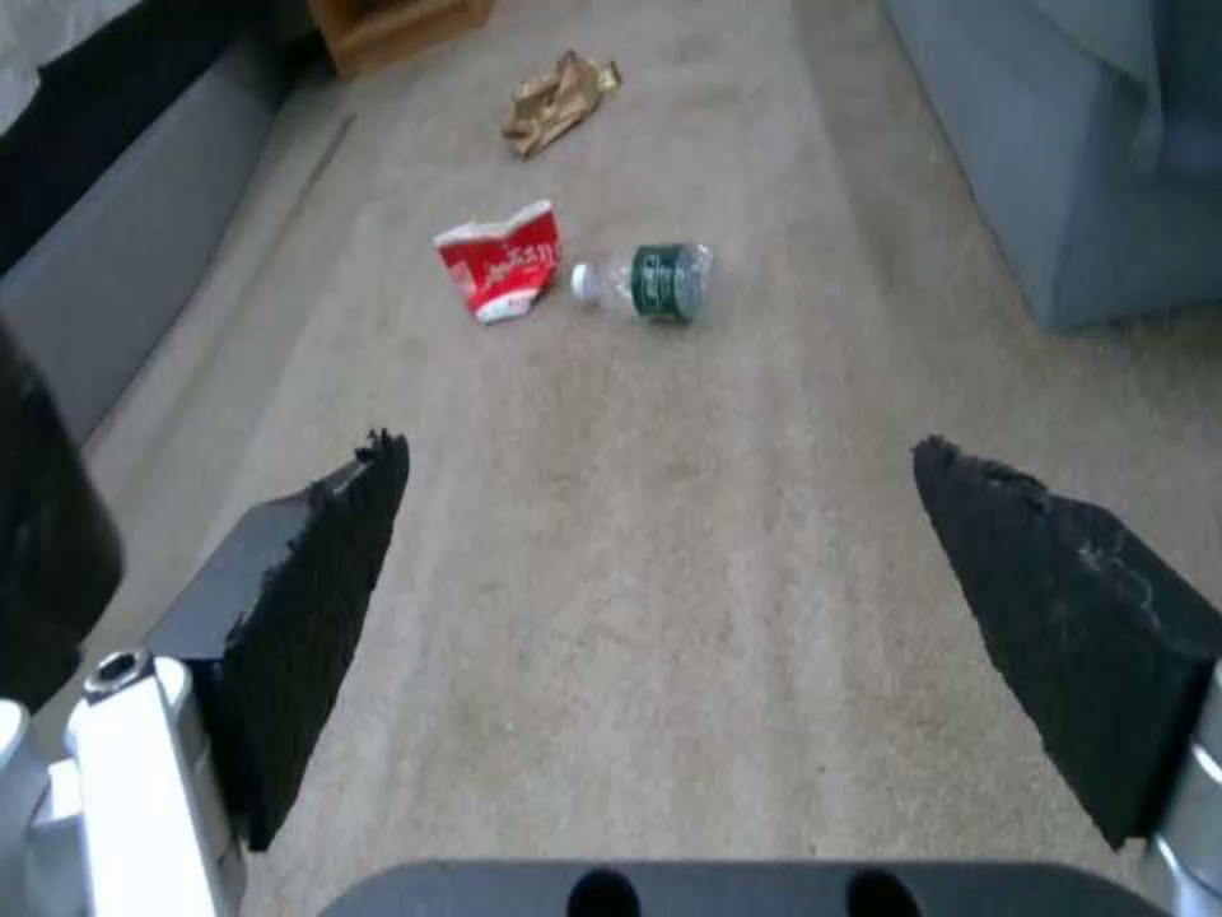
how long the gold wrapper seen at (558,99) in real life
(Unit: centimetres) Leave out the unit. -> 22.4
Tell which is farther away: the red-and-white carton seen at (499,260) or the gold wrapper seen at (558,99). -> gold wrapper
